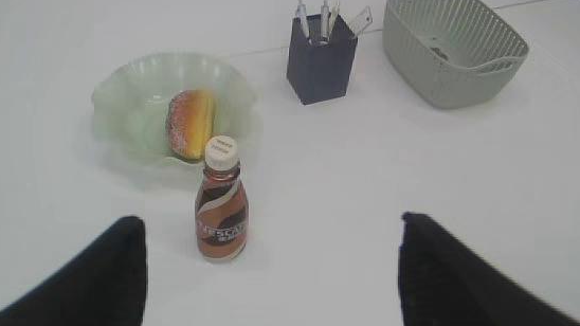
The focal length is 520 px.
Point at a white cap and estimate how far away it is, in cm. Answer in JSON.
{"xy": [222, 147], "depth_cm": 48.9}
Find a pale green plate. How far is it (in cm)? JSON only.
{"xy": [130, 101], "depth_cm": 72.9}
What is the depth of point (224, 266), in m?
0.581
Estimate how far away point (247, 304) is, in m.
0.550
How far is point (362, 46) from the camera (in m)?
0.887
